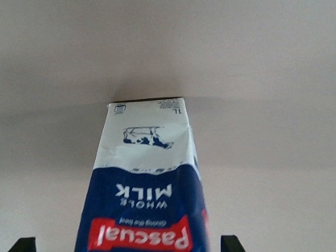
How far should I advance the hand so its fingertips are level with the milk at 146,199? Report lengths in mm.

approx. 33 mm

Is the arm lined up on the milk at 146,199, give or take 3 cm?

yep

